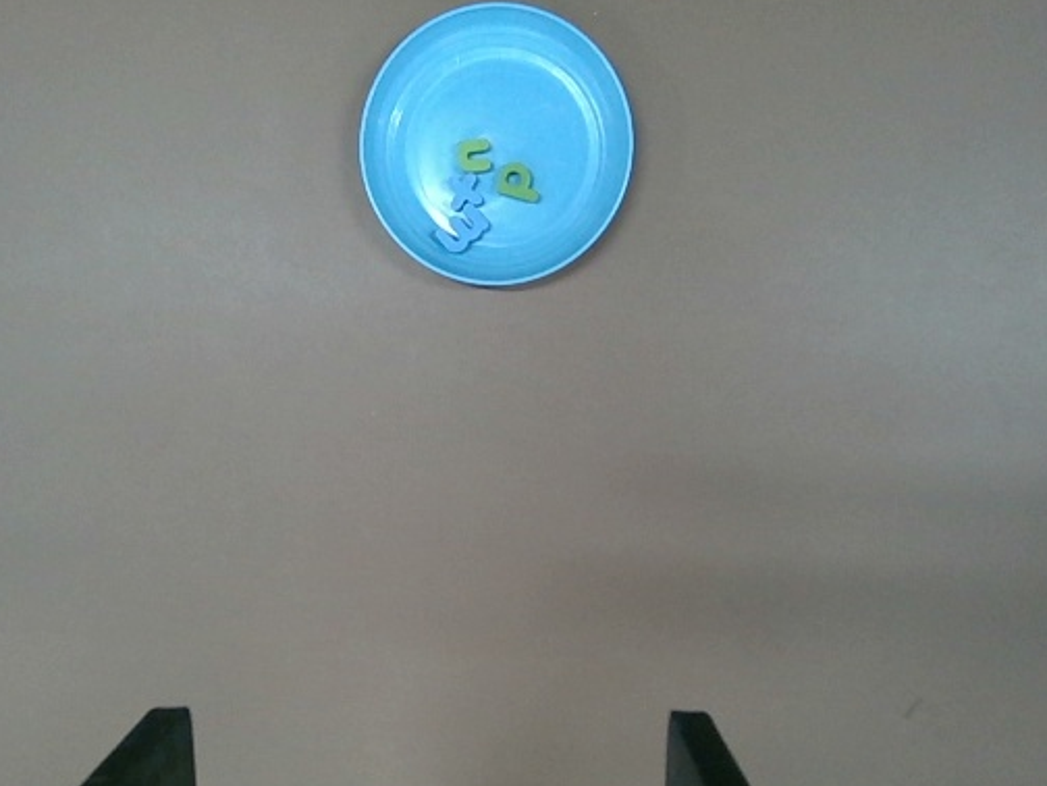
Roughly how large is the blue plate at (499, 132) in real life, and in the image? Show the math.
Actual size ≈ 19.8 cm
Edge pixels: (397, 242), (593, 46)
Apparent size = √((593 − 397)² + (242 − 46)²) = 277 px
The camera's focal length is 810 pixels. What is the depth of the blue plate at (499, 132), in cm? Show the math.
Distance from the camera = focal length × actual size / apparent size = 810 × 19.8 / 277 = 57.9 cm
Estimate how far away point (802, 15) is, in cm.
58.9
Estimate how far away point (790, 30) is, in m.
0.590
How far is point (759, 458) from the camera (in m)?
0.631
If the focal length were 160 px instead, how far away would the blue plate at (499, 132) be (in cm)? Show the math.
Distance from the camera = focal length × actual size / apparent size = 160 × 19.8 / 277 = 11.4 cm
